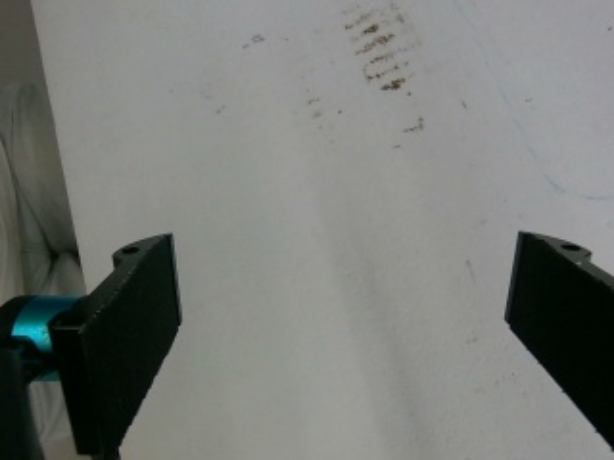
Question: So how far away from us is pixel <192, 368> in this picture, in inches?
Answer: Around 10.2 in.

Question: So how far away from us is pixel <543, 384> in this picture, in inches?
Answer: Around 9.3 in.

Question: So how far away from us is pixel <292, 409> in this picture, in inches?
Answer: Around 9.8 in.

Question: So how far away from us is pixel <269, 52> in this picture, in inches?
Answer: Around 11.6 in.

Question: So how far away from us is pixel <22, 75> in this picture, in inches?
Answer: Around 45.1 in.

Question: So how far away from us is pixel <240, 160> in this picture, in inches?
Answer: Around 11.1 in.

